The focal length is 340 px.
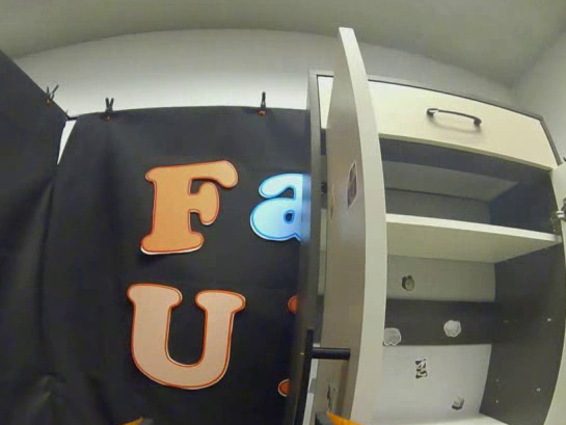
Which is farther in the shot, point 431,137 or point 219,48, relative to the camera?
point 219,48

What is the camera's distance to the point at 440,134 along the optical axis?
0.371m

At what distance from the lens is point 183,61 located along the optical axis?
1.643 meters

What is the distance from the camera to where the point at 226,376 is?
0.527 metres

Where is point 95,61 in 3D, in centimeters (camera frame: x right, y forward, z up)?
(-110.3, 166.6, 115.4)

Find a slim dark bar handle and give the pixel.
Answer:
(302, 393)

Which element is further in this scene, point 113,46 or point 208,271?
point 113,46

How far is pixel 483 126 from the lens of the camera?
372mm

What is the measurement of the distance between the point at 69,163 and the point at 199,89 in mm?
692

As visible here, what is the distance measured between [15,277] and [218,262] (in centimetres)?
50.9

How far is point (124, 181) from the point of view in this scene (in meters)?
0.635

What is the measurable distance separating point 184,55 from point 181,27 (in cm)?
47.8

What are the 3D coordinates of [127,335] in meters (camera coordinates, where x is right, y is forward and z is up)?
(-0.301, 0.551, -0.265)

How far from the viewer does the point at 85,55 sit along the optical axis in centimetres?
170.3

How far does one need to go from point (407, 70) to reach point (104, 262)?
6.252ft

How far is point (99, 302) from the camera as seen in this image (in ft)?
1.878

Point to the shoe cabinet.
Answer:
[452, 232]

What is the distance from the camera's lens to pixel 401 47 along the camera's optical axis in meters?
1.816

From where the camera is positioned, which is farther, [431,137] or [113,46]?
[113,46]
